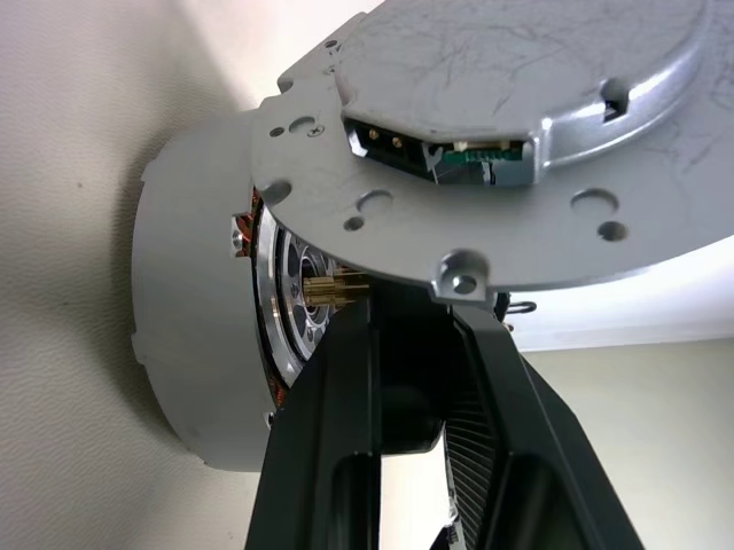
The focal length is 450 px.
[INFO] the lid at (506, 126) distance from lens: 0.06 m
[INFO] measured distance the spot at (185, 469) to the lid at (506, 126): 0.10 m
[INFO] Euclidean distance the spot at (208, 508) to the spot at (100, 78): 0.10 m
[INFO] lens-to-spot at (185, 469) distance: 0.10 m
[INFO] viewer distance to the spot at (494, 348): 0.07 m
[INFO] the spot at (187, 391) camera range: 0.09 m
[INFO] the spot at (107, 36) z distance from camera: 0.09 m
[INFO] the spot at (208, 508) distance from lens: 0.11 m
